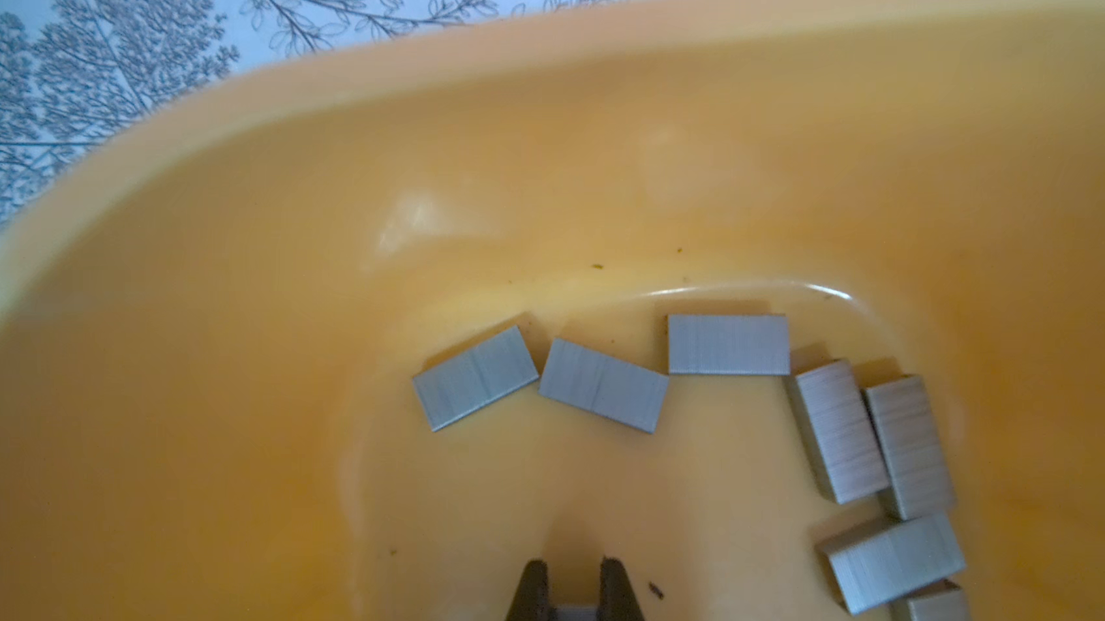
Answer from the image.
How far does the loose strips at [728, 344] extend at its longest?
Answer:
1.0 inches
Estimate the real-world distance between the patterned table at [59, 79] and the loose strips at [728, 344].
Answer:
7.1 inches
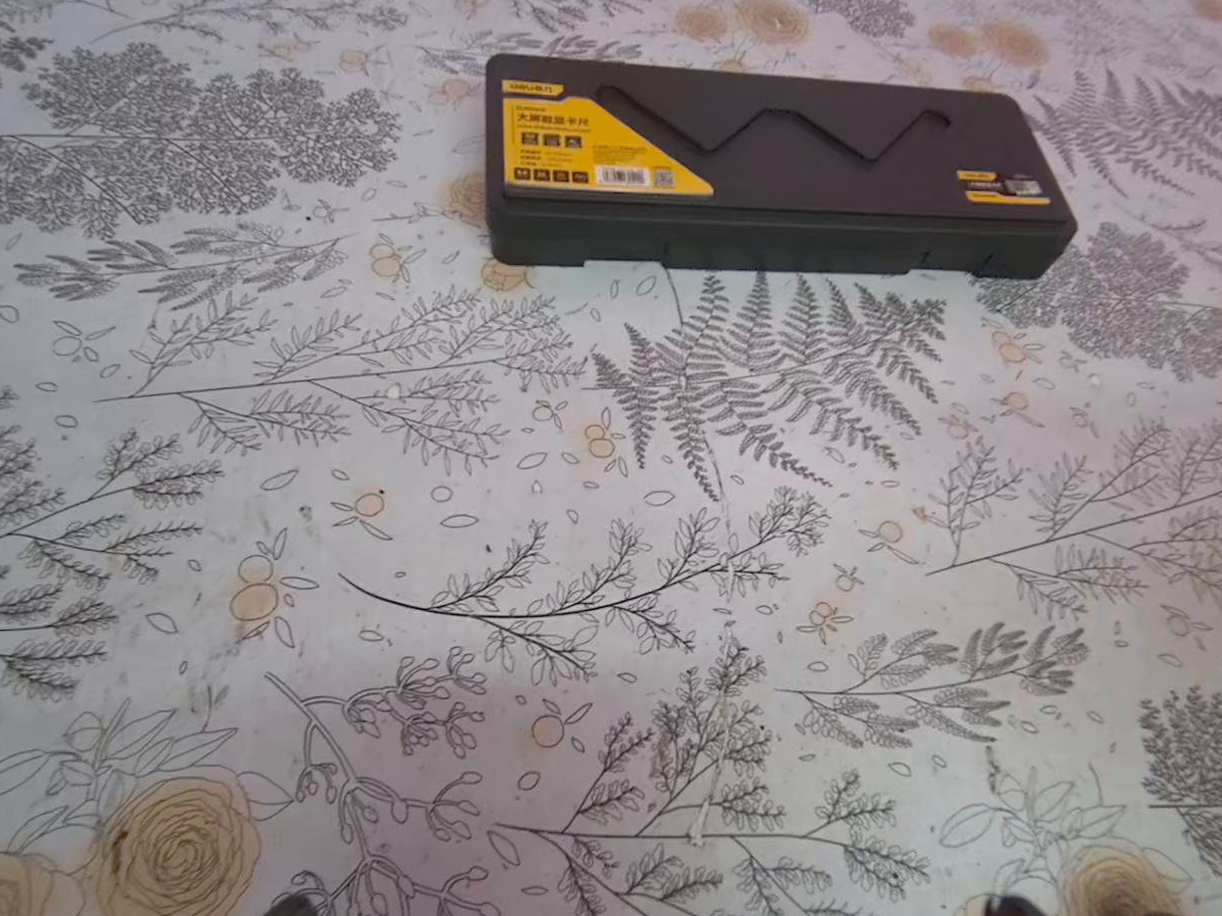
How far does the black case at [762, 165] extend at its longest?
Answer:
9.6 inches
